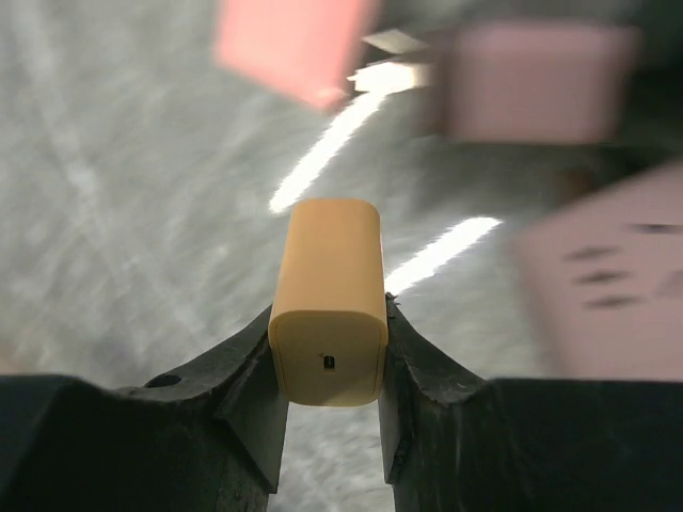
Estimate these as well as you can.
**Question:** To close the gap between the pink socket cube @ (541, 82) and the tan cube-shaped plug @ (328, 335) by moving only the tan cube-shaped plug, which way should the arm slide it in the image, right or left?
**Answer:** Right

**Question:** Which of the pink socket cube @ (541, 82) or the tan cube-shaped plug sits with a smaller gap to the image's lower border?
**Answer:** The tan cube-shaped plug

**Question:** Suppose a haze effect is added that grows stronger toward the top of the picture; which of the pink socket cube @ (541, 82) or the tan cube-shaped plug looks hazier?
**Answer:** The pink socket cube

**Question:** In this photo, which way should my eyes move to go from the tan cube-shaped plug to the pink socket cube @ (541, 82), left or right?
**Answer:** Right

